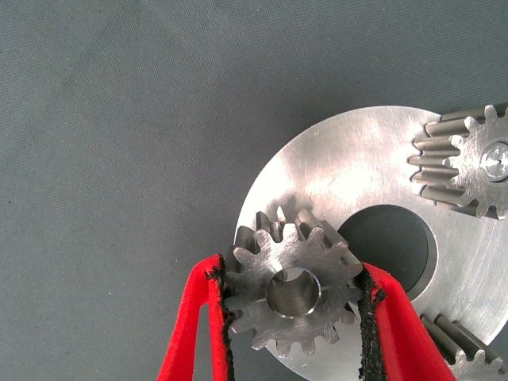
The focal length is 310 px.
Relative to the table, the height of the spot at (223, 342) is 7.2 cm.
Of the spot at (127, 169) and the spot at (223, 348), the spot at (127, 169) is lower.
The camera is 13.8 cm above the table.
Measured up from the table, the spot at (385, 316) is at 6.8 cm.
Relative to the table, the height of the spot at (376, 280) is 6.3 cm.
